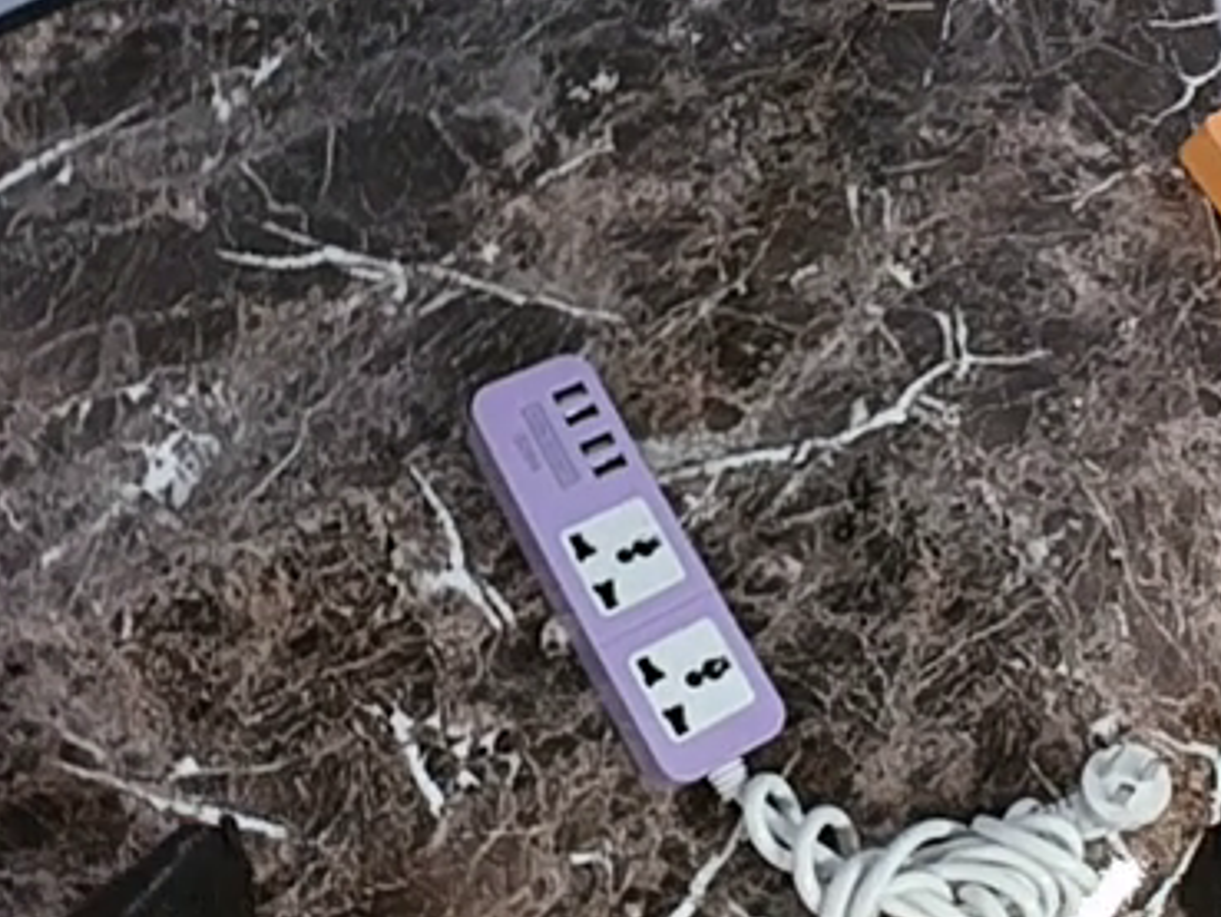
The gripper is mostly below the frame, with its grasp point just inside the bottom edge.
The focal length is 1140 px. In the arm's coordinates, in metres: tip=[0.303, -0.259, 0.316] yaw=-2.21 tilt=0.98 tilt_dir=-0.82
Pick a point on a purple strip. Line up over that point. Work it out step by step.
Purple strip: pixel (627, 567)
Going straight down, the gripper lands at: (500, 907)
Gap right in the image ≈ 0.037 m
Gap up in the image ≈ 0.118 m
Image right, in the arm's axes = (cos(yaw), sin(yaw)) = (cos(-2.21), sin(-2.21)) = (-0.597, -0.803)
Image up, in the arm's axes = (-sin(yaw), cos(yaw)) = (0.803, -0.597)
Move = gap right * image right + gap up * image up = 0.037 * (-0.597, -0.803) + 0.118 * (0.803, -0.597) = (0.073, -0.100) m
Goal = tip + move = (0.303, -0.259) + (0.073, -0.100) = (0.376, -0.359) m
Distance to move = sqrt(0.073^2 + (-0.100)^2) = 0.124 m
Lined up to begin with (within 0.02 m)? 0.124 >= 0.02, so no
